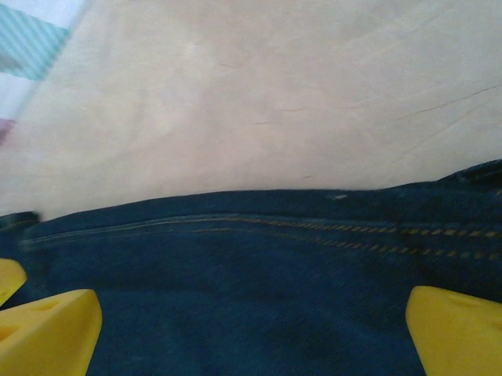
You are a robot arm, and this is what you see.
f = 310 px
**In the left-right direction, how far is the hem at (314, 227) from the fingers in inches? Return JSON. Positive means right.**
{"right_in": 1.2}

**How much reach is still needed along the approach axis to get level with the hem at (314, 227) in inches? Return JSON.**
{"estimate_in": 2.3}

